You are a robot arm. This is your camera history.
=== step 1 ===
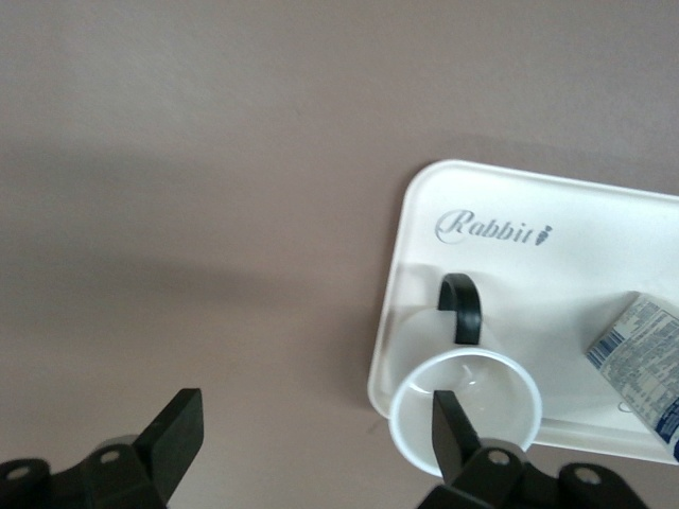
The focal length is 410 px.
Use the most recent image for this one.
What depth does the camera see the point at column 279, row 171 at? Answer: about 12.1 in
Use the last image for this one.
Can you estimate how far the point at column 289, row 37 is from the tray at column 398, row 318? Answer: about 8.8 in
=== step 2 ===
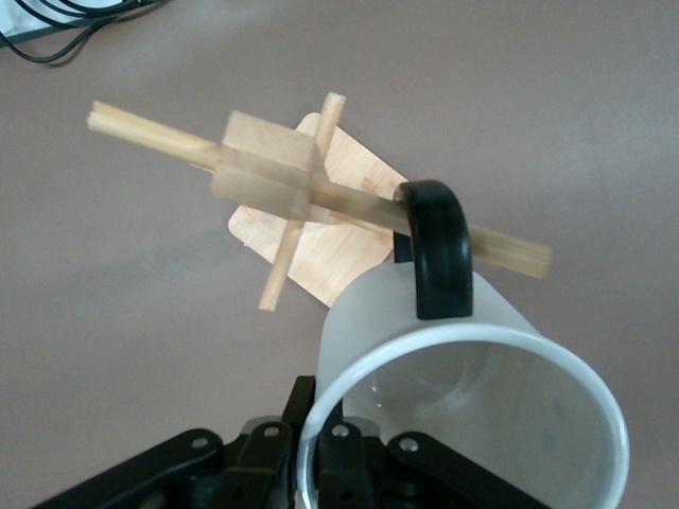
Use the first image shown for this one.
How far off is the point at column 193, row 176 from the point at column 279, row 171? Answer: about 2.6 in
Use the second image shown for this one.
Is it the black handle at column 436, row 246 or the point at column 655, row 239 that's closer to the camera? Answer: the black handle at column 436, row 246
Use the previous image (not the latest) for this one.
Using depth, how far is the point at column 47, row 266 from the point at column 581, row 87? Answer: about 17.0 in
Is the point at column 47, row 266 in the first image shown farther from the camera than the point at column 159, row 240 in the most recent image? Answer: no
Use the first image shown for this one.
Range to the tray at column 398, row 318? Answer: about 13.1 in
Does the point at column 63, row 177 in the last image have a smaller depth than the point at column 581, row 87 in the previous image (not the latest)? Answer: no
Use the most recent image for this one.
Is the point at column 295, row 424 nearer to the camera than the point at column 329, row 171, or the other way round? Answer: the point at column 295, row 424
